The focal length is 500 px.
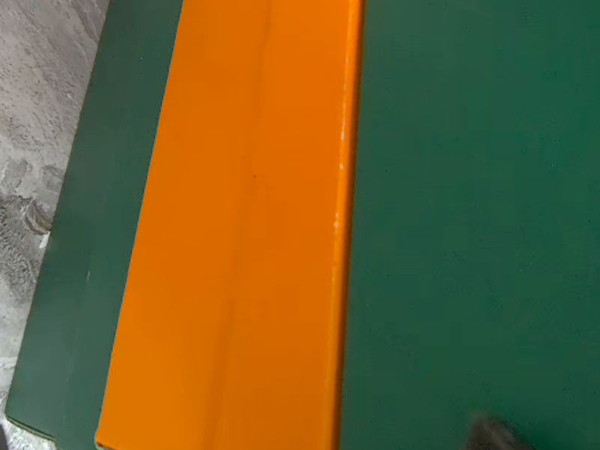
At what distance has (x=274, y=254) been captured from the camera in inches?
6.26

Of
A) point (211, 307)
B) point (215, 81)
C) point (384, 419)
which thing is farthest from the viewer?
point (215, 81)

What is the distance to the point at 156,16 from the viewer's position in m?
0.278

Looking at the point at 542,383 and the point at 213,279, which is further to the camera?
the point at 213,279

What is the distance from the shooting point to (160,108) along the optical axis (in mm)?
242

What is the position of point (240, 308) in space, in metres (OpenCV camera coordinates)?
(-0.020, 0.024, 0.163)

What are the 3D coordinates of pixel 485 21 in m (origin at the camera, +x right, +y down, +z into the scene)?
(0.047, -0.049, 0.131)

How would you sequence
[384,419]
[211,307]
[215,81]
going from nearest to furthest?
[384,419] → [211,307] → [215,81]

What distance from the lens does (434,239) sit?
0.416 feet

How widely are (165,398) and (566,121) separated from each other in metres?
0.145

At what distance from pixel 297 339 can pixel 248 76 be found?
0.325ft

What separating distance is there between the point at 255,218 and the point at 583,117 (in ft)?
0.315

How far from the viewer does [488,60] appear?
0.127 metres

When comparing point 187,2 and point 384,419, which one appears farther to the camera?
point 187,2

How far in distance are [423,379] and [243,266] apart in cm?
6.8

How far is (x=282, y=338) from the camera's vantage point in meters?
0.149

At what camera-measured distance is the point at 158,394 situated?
182 mm

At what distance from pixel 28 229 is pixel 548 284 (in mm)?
288

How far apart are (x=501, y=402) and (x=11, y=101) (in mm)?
307

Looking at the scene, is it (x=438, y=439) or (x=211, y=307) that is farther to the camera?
(x=211, y=307)

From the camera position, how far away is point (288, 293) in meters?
0.151

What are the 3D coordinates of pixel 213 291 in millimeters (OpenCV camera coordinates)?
(-31, 21, 175)

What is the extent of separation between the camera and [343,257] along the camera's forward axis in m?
0.145
